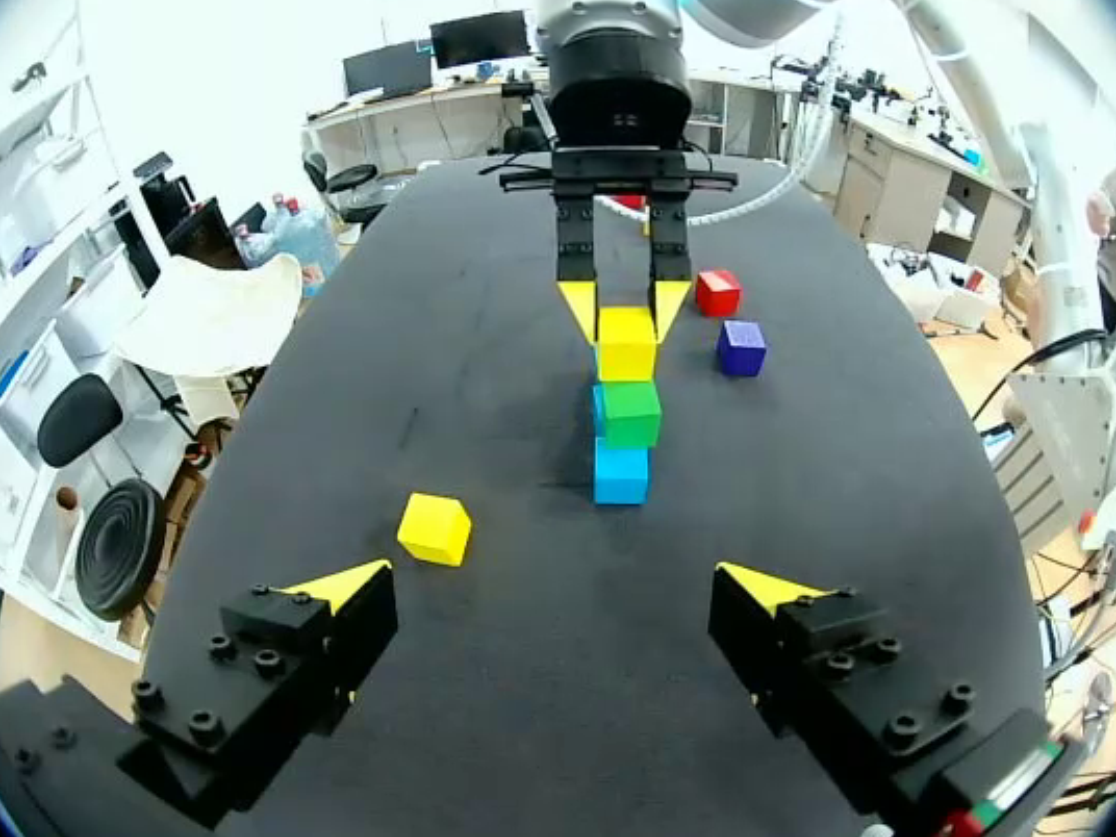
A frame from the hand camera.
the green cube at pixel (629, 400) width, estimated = 3.2 centimeters
